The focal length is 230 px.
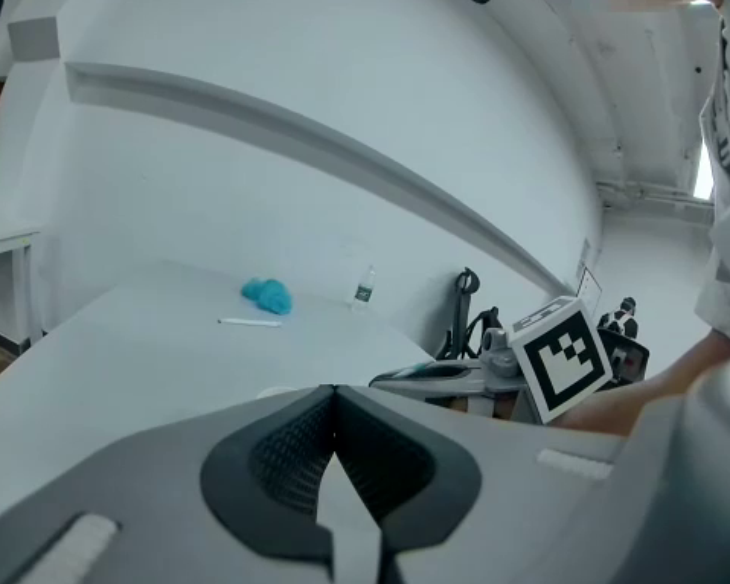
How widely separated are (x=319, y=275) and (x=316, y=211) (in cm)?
31.2

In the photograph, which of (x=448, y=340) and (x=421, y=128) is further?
(x=448, y=340)

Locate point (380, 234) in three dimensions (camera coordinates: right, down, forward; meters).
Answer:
(0.084, -0.306, 1.198)

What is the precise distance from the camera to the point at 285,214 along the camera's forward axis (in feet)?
3.14

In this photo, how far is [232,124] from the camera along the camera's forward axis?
735 millimetres

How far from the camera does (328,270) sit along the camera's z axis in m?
1.13

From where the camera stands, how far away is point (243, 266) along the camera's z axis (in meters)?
0.94

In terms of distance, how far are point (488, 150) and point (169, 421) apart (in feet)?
5.75

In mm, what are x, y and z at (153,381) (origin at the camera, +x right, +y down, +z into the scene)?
(-307, 140, 244)

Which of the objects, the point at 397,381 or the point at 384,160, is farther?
the point at 384,160

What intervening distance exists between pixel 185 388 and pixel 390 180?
1.20 meters

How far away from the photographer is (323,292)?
3.793 feet

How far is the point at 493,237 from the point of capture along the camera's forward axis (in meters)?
1.60

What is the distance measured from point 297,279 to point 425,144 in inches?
36.41

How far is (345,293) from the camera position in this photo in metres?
1.21

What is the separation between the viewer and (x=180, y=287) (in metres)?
0.55

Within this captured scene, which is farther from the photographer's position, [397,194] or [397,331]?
[397,194]

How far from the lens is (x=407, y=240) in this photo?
1283 mm

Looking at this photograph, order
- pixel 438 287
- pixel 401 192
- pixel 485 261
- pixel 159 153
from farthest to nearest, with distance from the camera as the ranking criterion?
pixel 485 261 > pixel 438 287 > pixel 401 192 > pixel 159 153

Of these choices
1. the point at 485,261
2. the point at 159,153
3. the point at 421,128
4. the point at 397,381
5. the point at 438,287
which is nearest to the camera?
the point at 397,381

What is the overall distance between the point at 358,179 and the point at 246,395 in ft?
3.42

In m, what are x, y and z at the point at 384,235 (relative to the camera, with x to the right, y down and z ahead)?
(0.109, -0.300, 1.212)

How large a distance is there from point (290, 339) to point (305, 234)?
61.0 centimetres
